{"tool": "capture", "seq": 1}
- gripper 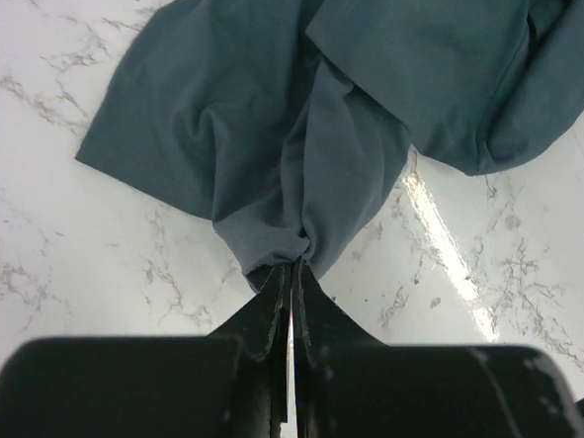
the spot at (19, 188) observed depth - 12.7 in.
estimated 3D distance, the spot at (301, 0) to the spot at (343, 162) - 5.2 in.
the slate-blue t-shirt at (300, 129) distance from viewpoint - 11.1 in.
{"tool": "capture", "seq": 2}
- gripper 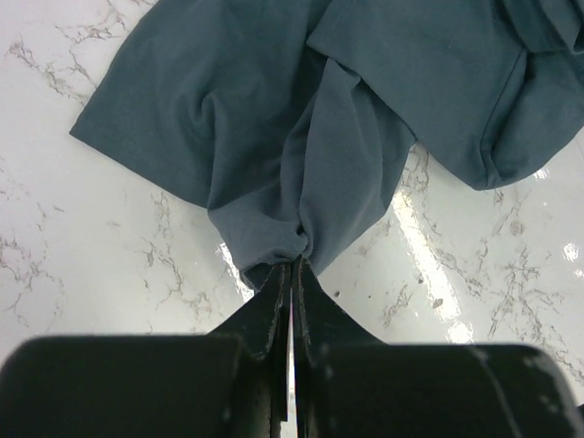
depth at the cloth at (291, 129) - 11.8 in.
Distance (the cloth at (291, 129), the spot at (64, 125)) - 7.2 in.
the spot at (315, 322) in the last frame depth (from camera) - 3.4 in.
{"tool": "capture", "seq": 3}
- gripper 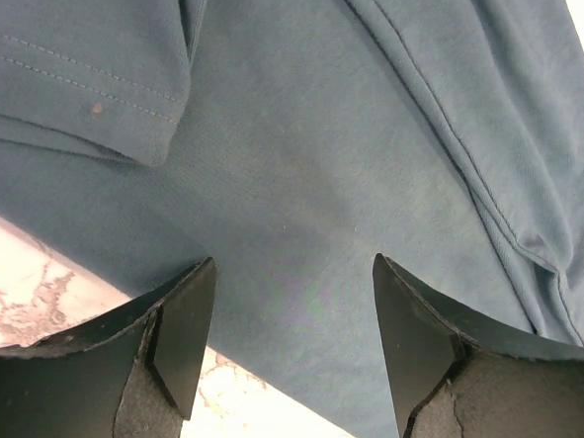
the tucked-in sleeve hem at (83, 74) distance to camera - 4.8 in.
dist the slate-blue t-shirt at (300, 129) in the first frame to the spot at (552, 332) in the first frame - 10.9 in.
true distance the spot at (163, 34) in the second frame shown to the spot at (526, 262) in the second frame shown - 13.8 in.
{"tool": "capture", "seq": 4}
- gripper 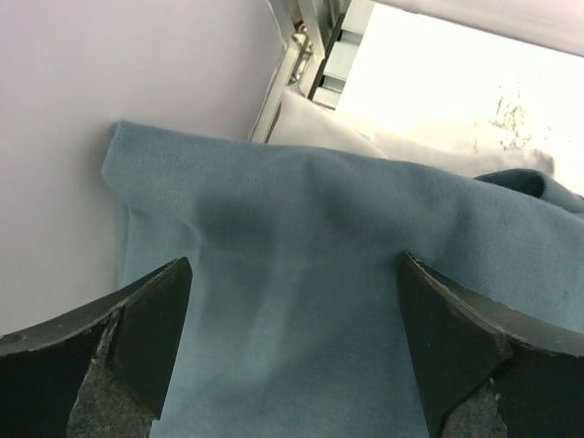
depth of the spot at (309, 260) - 5.8 in.
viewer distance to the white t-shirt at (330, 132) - 7.9 in.
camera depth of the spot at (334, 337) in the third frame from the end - 3.0 in.
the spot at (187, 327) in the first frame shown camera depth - 13.0 in.
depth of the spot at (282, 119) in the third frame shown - 5.9 in.
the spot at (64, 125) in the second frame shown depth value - 12.2 in.
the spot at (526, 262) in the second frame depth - 12.9 in.
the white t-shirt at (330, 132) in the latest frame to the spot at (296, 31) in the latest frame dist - 3.0 in.
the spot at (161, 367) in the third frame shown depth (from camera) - 3.6 in.
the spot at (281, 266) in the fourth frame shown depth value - 5.8 in.
